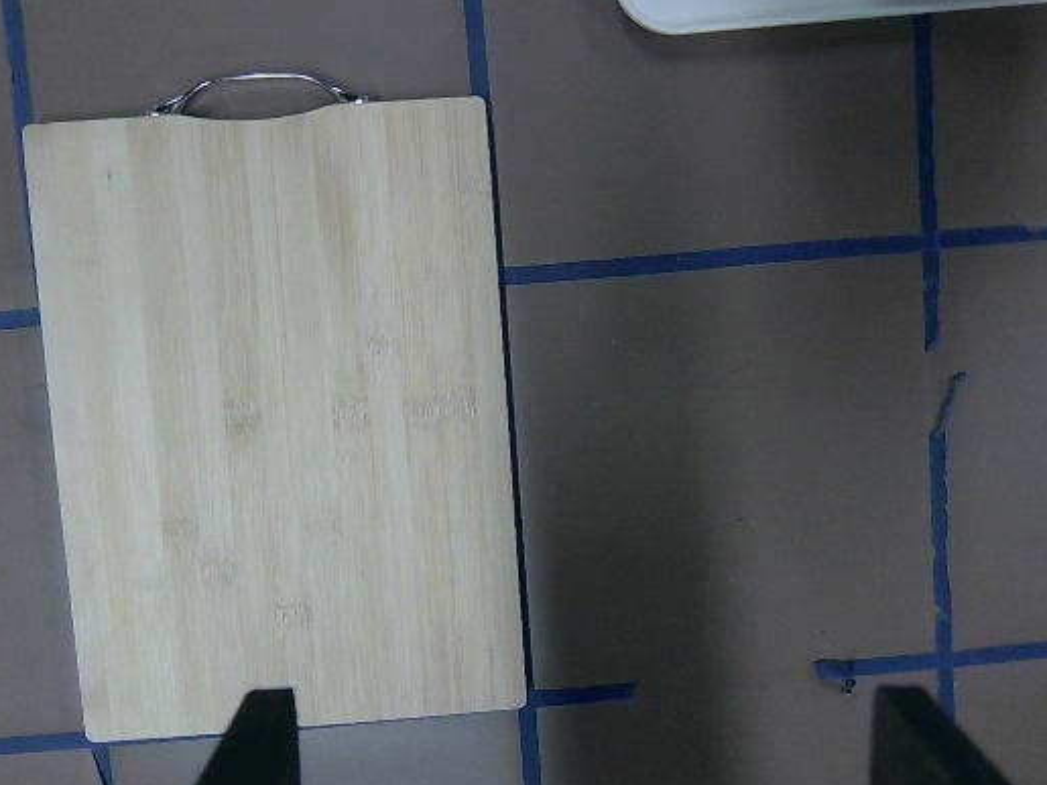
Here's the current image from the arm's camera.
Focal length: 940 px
Prompt: width of the bamboo cutting board? Tell me briefly.
Response: The width across the bamboo cutting board works out to 24.2 centimetres.

Prompt: How far off is the bamboo cutting board from whoever took this picture? Tell me briefly.
Response: Measured from the camera, the bamboo cutting board is 50.6 centimetres away.

